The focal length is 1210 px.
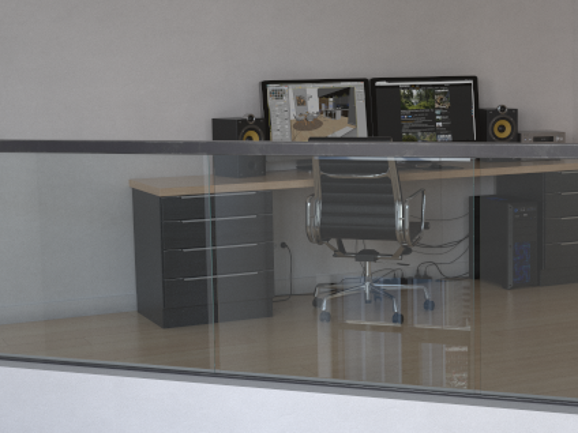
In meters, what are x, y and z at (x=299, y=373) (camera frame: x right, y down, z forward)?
(0.04, 0.58, 4.49)

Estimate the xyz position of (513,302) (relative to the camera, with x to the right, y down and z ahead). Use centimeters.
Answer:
(77, 30, 414)

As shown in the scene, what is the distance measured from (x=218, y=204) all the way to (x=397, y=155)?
2.41ft

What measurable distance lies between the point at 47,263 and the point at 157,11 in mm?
2354

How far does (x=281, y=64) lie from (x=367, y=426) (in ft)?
10.7

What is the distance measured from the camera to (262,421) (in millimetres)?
4455

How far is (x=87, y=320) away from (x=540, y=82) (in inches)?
160

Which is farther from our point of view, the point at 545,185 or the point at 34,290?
the point at 34,290

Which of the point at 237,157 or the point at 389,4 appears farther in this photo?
the point at 389,4

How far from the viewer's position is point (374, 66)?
733 centimetres

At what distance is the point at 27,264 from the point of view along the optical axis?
4882mm

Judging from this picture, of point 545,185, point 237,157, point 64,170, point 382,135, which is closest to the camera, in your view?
point 545,185

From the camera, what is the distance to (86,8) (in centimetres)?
662

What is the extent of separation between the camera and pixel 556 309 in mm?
4090

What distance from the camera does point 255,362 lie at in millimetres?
4551

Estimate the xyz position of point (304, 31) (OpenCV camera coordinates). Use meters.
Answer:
(0.09, -1.09, 7.13)

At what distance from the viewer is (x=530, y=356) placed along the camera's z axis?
4143 millimetres

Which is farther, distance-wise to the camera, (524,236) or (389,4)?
(389,4)

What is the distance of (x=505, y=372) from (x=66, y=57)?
3.42 metres

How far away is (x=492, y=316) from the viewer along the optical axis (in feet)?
13.7

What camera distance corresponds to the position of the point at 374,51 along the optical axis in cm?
732

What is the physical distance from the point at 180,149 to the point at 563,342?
1.57 m

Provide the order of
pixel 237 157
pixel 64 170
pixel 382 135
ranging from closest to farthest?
1. pixel 237 157
2. pixel 64 170
3. pixel 382 135
